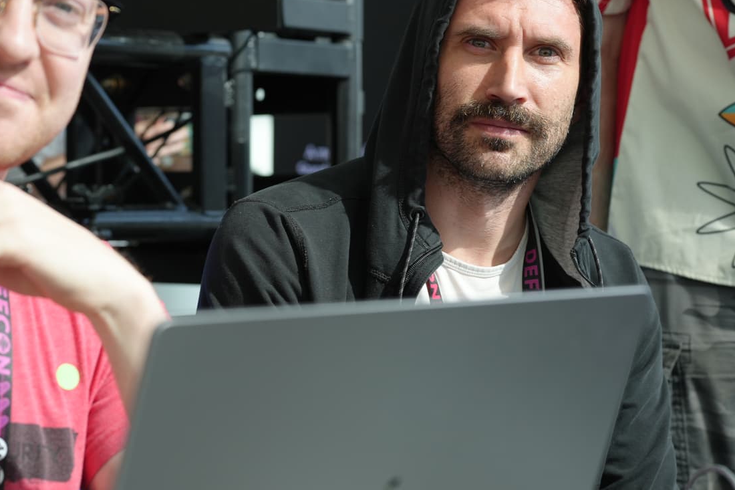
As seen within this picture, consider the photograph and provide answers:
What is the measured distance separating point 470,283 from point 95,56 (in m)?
1.82

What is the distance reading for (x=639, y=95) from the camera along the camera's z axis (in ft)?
7.68

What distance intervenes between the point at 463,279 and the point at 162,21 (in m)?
1.78

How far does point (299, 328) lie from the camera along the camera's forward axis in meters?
0.70

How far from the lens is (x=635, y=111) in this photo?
92.0 inches

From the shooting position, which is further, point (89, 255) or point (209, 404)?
point (89, 255)

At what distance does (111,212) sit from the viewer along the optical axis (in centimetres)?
348

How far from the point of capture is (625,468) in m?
1.81

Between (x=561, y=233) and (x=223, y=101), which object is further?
(x=223, y=101)

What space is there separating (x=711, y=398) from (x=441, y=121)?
71cm

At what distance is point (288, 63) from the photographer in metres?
3.74

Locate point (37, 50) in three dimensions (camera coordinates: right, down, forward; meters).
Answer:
(-0.29, -0.17, 1.16)

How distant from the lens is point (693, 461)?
87.9 inches

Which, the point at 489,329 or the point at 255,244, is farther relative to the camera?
the point at 255,244

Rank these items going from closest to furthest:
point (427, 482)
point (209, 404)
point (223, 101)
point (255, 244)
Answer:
point (209, 404) < point (427, 482) < point (255, 244) < point (223, 101)

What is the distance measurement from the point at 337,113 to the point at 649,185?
169 centimetres

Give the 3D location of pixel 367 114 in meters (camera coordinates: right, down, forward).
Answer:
(0.00, -0.58, 5.98)

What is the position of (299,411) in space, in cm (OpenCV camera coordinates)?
(-4, 9, 73)

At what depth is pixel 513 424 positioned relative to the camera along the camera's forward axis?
85 cm

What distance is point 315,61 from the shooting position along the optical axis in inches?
150

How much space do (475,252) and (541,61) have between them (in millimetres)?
295

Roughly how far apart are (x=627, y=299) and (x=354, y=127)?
3021mm

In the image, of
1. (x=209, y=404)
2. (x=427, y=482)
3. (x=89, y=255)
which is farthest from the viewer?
(x=89, y=255)
